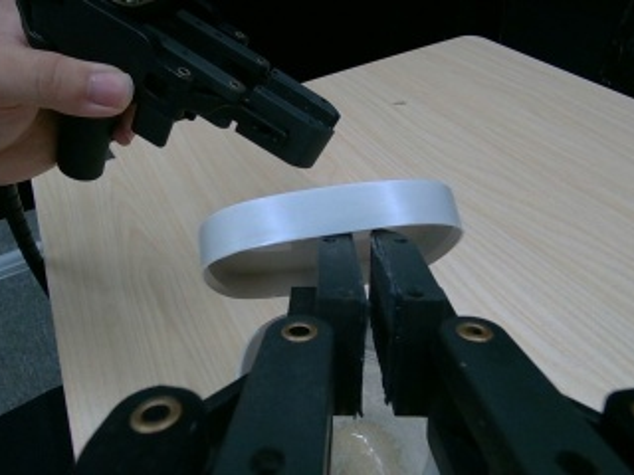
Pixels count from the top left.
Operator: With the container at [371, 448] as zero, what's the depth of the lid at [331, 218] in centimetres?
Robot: -12.4
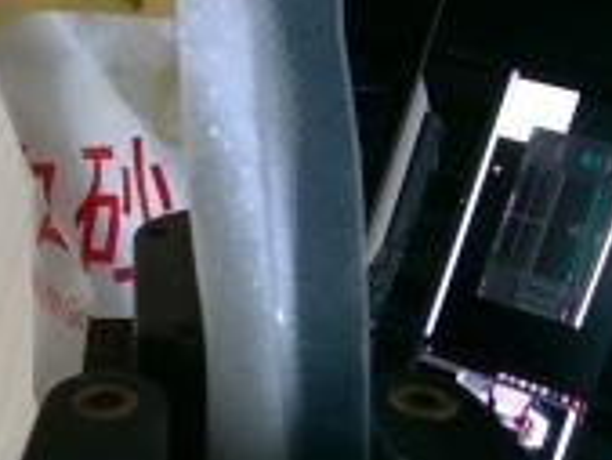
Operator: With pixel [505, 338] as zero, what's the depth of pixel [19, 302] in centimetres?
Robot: -112.9
